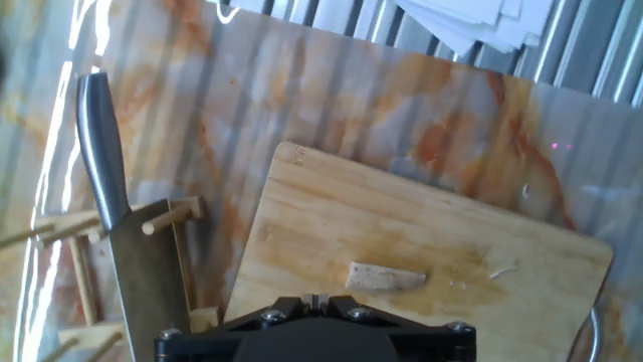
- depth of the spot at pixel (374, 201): 43 cm.
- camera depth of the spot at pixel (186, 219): 44 cm.
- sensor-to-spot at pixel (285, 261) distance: 44 cm.
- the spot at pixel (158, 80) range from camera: 43 cm.
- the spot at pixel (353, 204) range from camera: 43 cm.
